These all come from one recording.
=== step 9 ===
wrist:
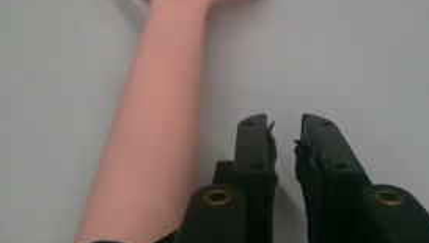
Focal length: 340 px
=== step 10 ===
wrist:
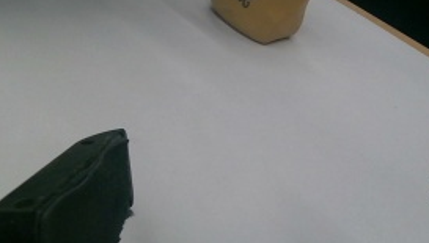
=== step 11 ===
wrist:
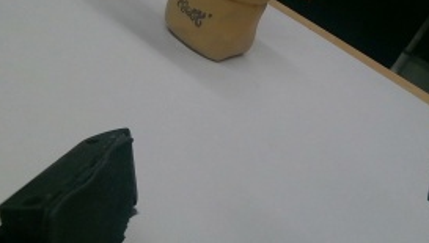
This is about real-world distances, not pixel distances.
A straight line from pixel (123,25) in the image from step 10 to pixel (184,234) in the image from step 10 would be seventeen centimetres long.
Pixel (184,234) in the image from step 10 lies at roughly fifteen centimetres from the camera.
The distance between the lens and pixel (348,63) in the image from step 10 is thirty-one centimetres.
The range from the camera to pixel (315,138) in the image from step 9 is eight centimetres.
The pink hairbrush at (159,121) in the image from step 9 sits nine centimetres from the camera.
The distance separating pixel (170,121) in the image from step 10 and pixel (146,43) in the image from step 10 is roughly eight centimetres.
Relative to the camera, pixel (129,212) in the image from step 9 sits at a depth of eight centimetres.
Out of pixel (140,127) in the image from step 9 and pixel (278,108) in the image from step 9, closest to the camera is pixel (140,127) in the image from step 9.
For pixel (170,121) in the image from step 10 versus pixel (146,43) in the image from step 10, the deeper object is pixel (146,43) in the image from step 10.
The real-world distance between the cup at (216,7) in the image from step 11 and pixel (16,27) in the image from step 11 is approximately fifteen centimetres.
